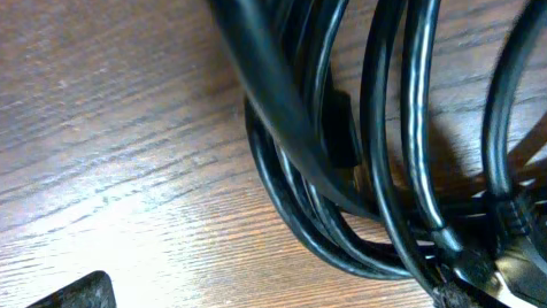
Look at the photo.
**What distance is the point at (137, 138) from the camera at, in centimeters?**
12.0

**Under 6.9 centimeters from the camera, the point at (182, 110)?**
no

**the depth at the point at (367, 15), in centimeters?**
10.0

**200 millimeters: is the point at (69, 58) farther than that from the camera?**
no

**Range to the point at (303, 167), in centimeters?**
8.3

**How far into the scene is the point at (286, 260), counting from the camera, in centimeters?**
14.0

